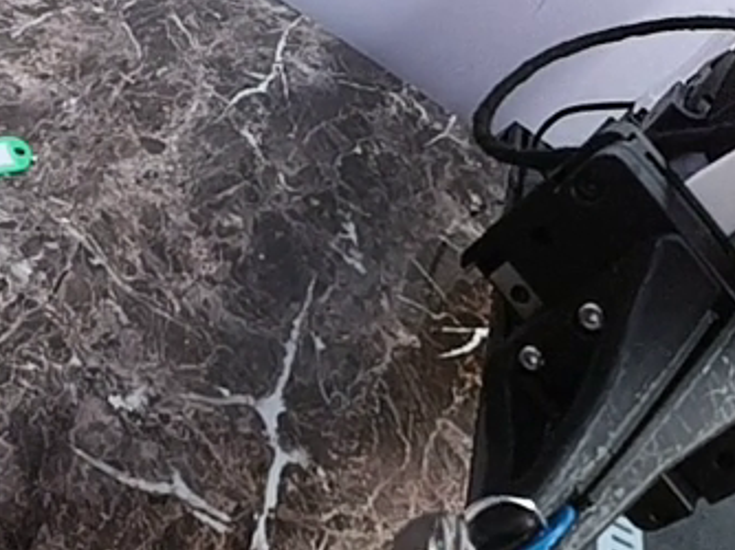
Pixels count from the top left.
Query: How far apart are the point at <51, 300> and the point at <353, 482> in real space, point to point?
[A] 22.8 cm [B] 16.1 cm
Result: B
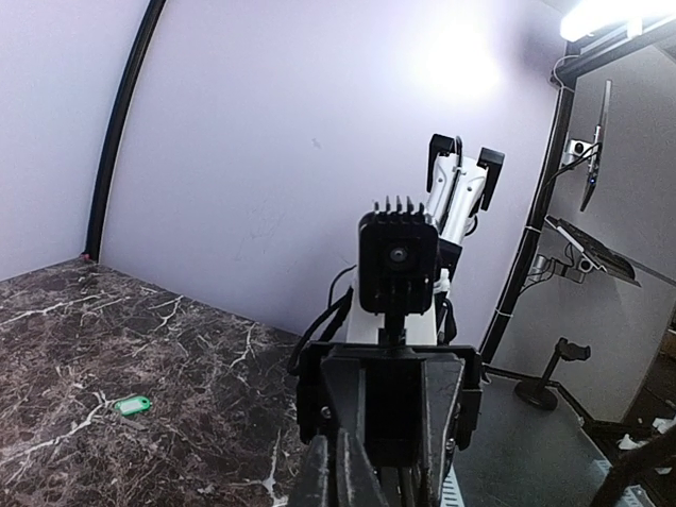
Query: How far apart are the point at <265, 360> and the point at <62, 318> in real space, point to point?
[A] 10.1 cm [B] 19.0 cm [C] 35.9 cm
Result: C
